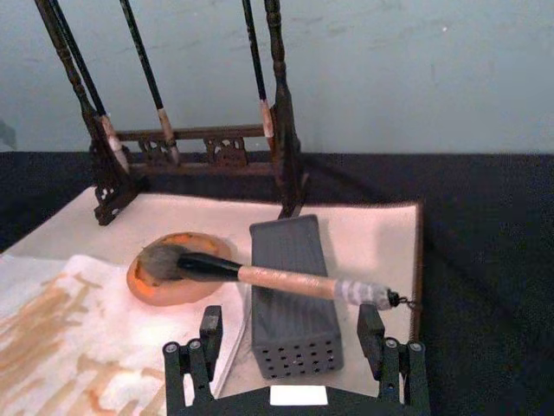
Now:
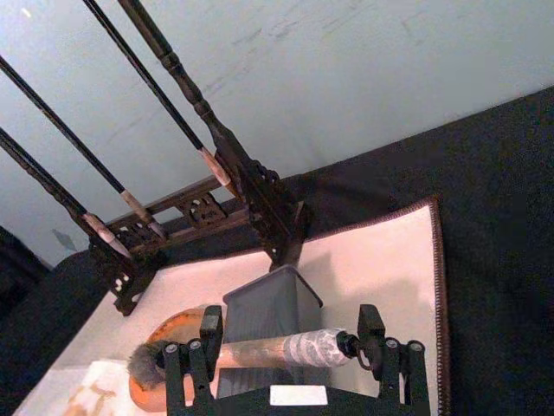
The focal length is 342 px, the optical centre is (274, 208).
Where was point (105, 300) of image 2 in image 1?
[68, 207]
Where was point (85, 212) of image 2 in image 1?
[103, 114]
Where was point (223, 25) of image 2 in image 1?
out of view
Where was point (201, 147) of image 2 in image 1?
[264, 98]
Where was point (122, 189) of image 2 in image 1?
[161, 106]
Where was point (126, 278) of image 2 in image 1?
[112, 191]
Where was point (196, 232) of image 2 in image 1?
[209, 168]
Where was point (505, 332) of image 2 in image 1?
[456, 296]
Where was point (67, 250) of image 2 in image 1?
[5, 144]
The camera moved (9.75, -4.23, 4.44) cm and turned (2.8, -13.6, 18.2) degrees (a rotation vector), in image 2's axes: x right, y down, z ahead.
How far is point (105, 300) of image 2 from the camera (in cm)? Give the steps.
Same point in image 1: (68, 207)
Lens distortion: small
Corrected for the turn = (68, 207) rotated by (-2.8, 13.6, -18.2) degrees = (176, 269)
Disparity in x = 176 − 105 = 71 px
Pixels from centre = 176 − 274 = -98 px
Depth = (focal length × move right − pixels from centre × move ahead) / disparity = (342 × 9.75 − (-98) × 4.44) / 71 = (3334.5 − (-435.12)) / 71 = 3769.62 / 71 = 53.1 cm
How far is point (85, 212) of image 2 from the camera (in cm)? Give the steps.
Same point in image 1: (103, 114)
Lens distortion: small
Corrected for the turn = (103, 114) rotated by (-2.8, 13.6, -18.2) degrees = (179, 179)
Disparity in x = 179 − 85 = 94 px
Pixels from centre = 179 − 274 = -95 px
Depth = (focal length × move right − pixels from centre × move ahead) / disparity = (342 × 9.75 − (-95) × 4.44) / 94 = (3334.5 − (-421.8)) / 94 = 3756.3 / 94 = 40.0 cm
